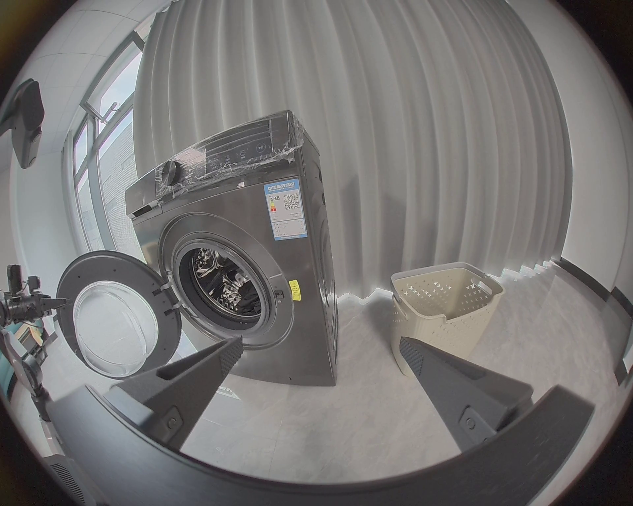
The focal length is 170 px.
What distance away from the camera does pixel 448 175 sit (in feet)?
2.23

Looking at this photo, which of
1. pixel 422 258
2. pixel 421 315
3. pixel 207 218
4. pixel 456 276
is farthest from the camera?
pixel 422 258

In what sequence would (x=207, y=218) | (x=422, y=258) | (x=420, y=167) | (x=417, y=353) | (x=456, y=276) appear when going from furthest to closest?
(x=422, y=258) → (x=420, y=167) → (x=456, y=276) → (x=207, y=218) → (x=417, y=353)

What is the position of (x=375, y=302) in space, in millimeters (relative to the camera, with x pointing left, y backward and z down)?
(-349, -971, 298)

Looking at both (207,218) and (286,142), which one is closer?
(286,142)

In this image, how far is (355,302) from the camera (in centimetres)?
100.3

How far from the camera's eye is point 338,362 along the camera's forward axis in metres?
0.64

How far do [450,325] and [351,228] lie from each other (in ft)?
2.03

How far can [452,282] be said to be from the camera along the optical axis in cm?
60.6

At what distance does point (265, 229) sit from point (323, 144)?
628 millimetres

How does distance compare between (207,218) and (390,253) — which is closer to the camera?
(207,218)

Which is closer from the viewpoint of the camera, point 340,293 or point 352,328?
point 352,328

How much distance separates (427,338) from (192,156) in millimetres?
748

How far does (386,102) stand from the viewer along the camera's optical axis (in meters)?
0.59

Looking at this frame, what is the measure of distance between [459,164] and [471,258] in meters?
0.56

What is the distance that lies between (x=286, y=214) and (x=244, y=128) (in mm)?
180

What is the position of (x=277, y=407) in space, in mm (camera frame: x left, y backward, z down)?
(147, -483, 569)

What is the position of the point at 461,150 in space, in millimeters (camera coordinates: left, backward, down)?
(-723, -617, -515)

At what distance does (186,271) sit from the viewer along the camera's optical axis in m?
0.45

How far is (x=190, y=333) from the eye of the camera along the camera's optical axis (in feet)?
1.72

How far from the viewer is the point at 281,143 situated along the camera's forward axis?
0.25 metres

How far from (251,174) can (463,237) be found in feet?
3.49

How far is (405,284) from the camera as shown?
1.997 feet
